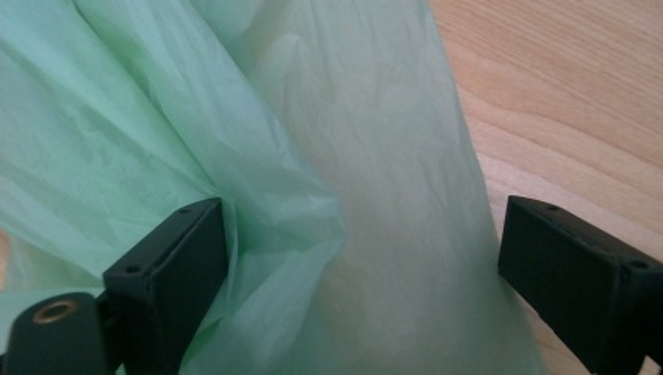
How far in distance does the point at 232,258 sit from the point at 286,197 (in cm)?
2.2

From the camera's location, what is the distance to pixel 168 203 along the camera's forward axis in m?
0.09

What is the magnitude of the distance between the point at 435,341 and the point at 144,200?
85 millimetres

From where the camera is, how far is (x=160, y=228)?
0.240ft

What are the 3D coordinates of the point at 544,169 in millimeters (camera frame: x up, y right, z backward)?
(6, 71, -112)

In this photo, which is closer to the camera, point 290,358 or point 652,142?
point 290,358

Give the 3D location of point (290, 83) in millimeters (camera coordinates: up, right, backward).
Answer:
(31, -12, -101)

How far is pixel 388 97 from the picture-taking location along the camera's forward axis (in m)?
0.10

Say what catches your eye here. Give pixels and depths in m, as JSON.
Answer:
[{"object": "bag", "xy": [274, 157], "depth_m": 0.094}]

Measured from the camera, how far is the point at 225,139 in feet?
0.31

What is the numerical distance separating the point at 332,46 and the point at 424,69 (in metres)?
0.03

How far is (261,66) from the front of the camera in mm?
103

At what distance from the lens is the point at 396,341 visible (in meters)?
0.09

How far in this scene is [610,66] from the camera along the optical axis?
0.404 feet

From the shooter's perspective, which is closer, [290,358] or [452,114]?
[290,358]

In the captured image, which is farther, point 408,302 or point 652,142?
point 652,142

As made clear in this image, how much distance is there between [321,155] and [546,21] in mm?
106

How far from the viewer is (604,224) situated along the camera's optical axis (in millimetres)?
107
